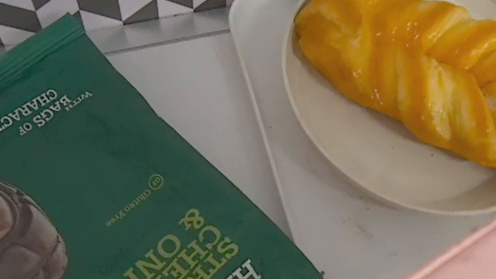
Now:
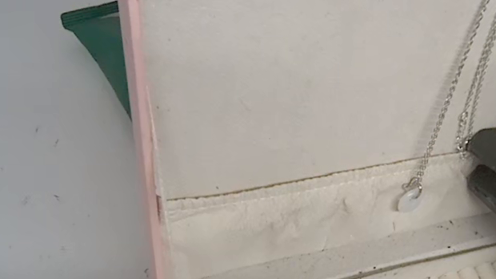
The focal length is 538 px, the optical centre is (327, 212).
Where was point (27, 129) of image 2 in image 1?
out of view
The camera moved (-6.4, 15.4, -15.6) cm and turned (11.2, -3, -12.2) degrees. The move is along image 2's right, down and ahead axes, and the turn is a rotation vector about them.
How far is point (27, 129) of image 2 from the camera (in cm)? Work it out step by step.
Match in image 1: out of view, so can't triangulate
Estimated depth ≈ 37.3 cm
